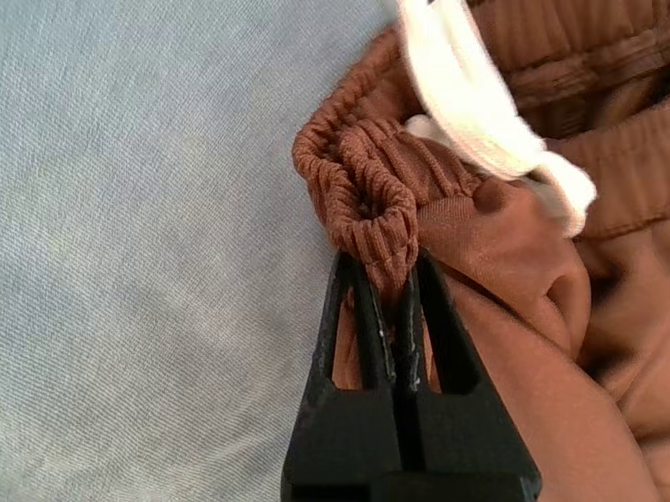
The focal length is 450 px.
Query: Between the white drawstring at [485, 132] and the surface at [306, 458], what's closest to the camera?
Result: The surface at [306, 458] is in front.
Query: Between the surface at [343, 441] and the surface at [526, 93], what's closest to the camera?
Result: The surface at [343, 441] is in front.
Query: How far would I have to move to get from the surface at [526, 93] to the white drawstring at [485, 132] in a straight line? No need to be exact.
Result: Around 4 cm.
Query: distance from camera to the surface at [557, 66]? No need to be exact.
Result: The camera is 15 cm from the surface at [557, 66].
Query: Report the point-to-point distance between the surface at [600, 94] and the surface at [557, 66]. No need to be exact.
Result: 2 cm or so.
